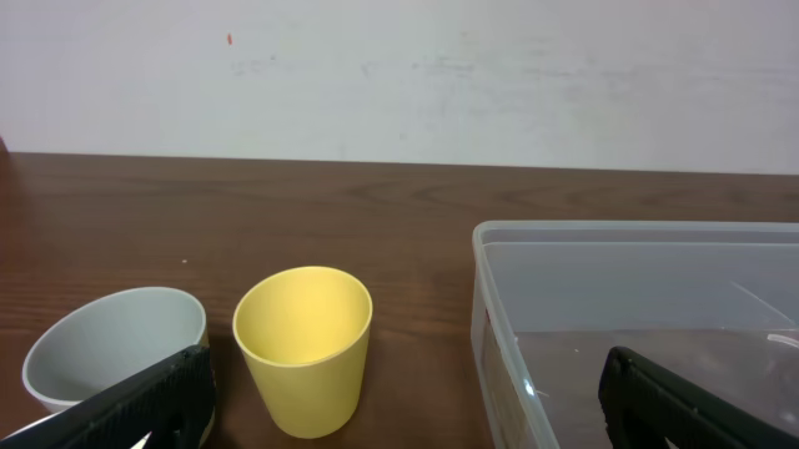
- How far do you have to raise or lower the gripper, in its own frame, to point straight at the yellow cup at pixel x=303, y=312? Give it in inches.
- 3.6 in down.
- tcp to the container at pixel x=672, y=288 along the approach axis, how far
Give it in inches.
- About 7.6 in.
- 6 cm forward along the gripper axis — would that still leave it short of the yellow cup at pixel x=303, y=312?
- Yes.
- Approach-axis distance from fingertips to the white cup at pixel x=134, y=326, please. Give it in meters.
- About 0.115 m.
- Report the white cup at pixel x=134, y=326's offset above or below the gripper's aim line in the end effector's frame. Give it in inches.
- 3.4 in down.
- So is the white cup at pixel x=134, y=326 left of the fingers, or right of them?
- Left.
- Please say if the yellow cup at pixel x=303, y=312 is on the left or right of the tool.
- Left.
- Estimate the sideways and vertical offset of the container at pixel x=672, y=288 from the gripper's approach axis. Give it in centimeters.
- 21.3 cm right, then 11.3 cm down.
